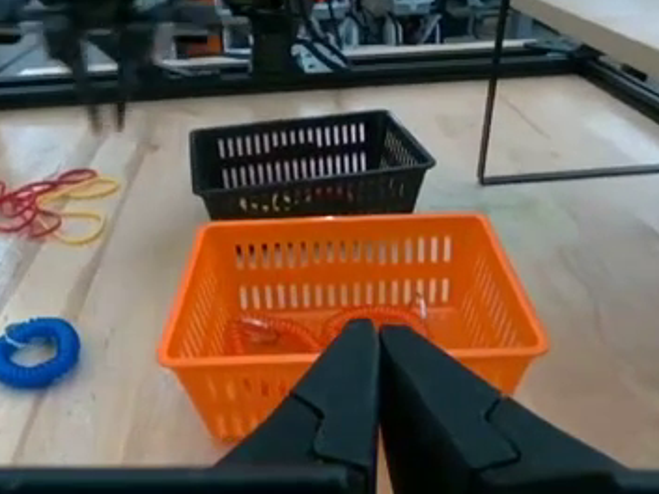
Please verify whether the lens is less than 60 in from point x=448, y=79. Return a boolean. true
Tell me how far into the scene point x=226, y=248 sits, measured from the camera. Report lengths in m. 0.322 m
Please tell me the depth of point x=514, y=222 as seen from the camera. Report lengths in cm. 42.8 cm
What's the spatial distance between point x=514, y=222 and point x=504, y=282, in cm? 16.5 cm
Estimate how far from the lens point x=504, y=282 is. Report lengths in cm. 27.4 cm
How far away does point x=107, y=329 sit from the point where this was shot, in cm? 34.0 cm
